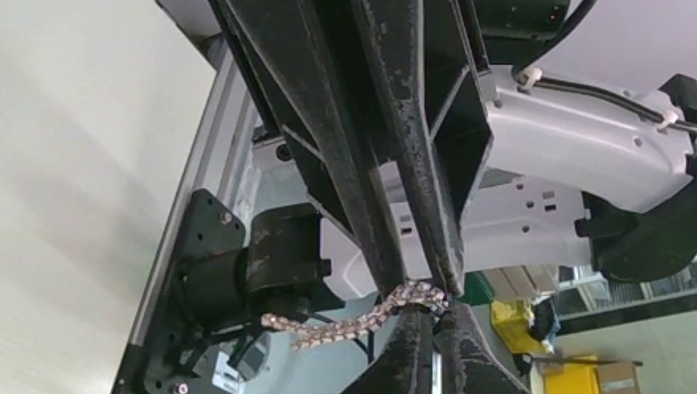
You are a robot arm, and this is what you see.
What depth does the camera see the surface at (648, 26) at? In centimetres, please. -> 71.6
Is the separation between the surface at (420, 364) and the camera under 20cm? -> yes
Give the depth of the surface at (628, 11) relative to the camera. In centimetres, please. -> 70.6
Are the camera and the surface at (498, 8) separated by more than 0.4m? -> no
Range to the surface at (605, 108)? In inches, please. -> 14.8
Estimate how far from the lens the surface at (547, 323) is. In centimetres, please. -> 396.3
